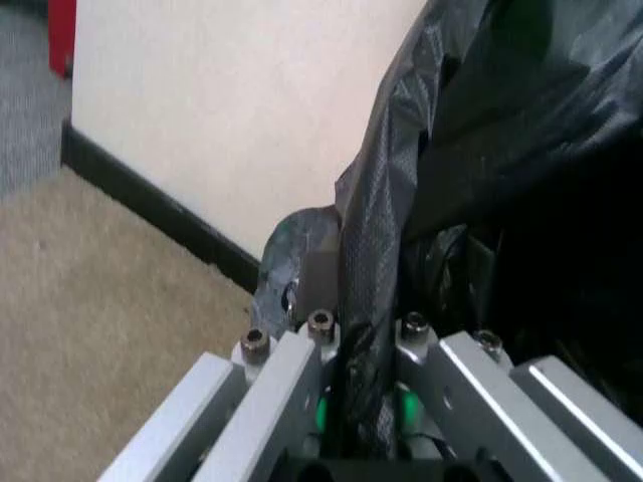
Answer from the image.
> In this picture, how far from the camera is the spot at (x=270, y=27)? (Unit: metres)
I'd estimate 0.388 metres.
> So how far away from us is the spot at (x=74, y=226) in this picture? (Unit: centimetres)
46.3 centimetres from the camera.
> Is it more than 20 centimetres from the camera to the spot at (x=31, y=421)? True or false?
True.
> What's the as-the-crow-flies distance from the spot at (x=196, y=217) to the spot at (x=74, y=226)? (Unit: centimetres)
About 16.4 centimetres.
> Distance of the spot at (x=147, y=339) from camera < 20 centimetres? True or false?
False.
